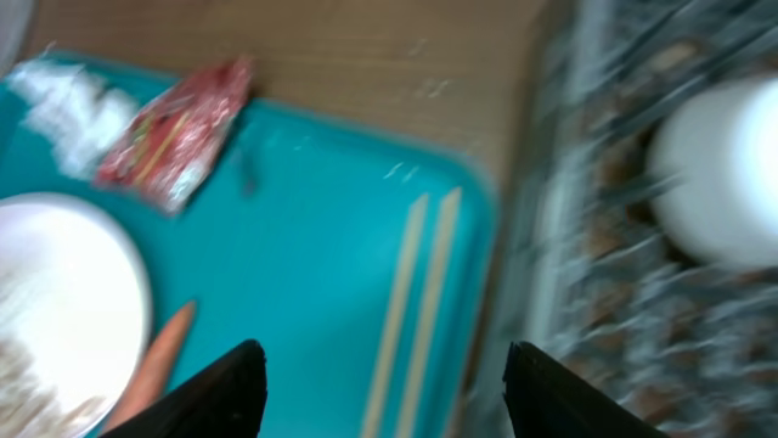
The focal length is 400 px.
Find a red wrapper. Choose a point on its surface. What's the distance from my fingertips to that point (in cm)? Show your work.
Where the fingertips would meet: pixel (384, 362), depth ~ 9.5 cm
Red wrapper: pixel (158, 163), depth ~ 29.7 cm
Ahead = object depth - fingertip depth = 29.7 - 9.5 = 20.2 cm
Right of the fingertips ~ -17.2 cm
Down from the fingertips ~ -7.5 cm
Total distance = sqrt(ahead**2 + right**2 + down**2) = sqrt(20.2**2 + (-17.2)**2 + (-7.5)**2) = 27.6 cm
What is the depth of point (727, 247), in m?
0.228
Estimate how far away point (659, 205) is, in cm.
25.5
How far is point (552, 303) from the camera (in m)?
0.197
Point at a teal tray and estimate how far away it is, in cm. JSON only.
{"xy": [280, 256], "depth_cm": 30.3}
